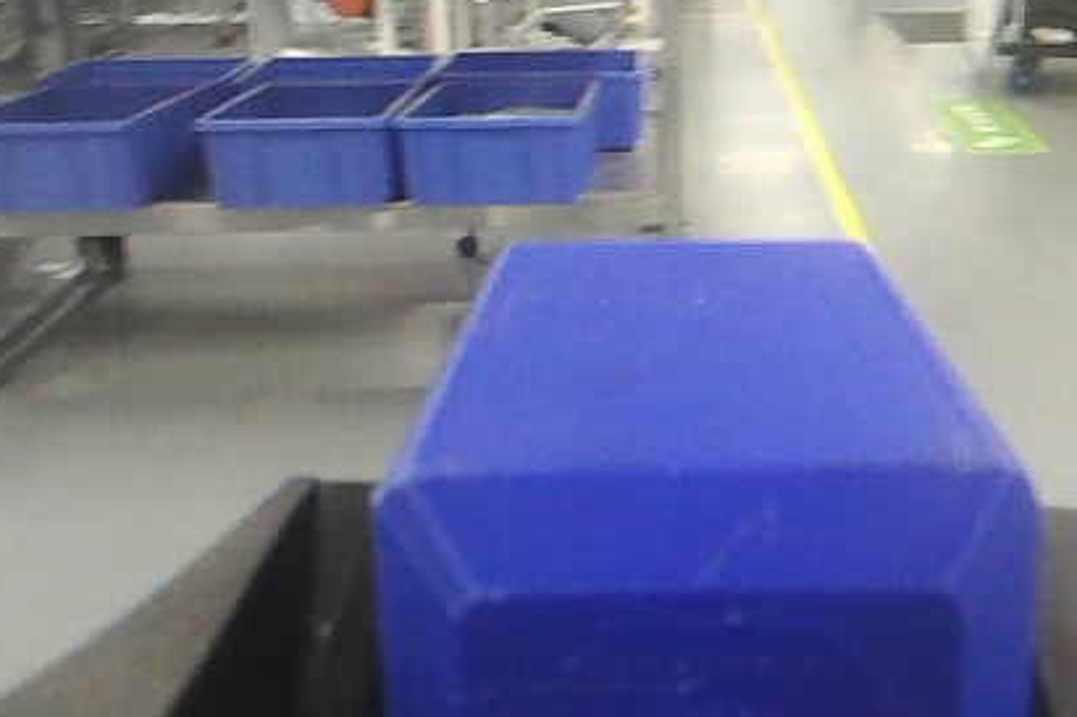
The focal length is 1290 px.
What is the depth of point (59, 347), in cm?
287.1
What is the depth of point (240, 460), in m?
2.369
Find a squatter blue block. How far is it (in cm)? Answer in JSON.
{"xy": [707, 531], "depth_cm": 8.0}
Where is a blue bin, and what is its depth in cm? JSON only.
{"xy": [287, 145], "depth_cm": 238.5}
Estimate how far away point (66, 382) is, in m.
2.707
